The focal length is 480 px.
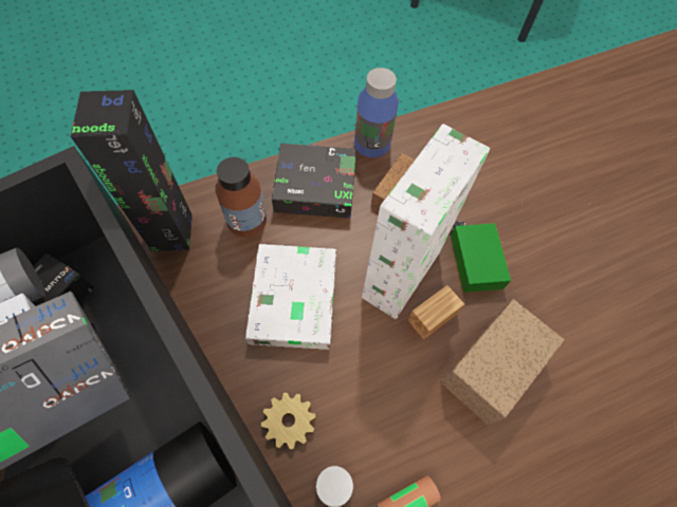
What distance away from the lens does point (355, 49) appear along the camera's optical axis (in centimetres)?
155.4

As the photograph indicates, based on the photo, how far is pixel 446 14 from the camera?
1643mm

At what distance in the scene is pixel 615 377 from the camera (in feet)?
1.52

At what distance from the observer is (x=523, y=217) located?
542 mm

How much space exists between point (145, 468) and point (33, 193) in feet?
0.82

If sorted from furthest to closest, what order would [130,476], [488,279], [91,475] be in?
[488,279], [91,475], [130,476]

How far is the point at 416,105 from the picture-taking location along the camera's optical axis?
1.46 metres

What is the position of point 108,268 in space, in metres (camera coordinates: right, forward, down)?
(-0.237, 0.495, 0.016)

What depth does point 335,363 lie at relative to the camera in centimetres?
46.2

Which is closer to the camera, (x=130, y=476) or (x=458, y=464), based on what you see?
(x=130, y=476)

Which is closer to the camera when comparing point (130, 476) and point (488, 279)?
point (130, 476)

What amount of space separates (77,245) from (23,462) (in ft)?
0.68

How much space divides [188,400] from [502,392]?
0.28m

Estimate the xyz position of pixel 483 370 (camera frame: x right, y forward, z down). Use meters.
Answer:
(0.125, 0.414, 0.101)

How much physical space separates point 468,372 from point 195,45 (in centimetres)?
147.7

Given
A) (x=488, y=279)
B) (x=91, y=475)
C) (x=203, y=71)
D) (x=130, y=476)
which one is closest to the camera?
(x=130, y=476)

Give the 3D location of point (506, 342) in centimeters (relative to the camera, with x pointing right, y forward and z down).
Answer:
(14.8, 42.5, 7.9)

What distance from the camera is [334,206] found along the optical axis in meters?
0.51

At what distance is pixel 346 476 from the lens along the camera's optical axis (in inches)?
15.79

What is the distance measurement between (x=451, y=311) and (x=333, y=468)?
0.580ft

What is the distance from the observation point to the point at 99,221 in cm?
38.7

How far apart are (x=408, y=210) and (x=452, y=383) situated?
18.8 cm
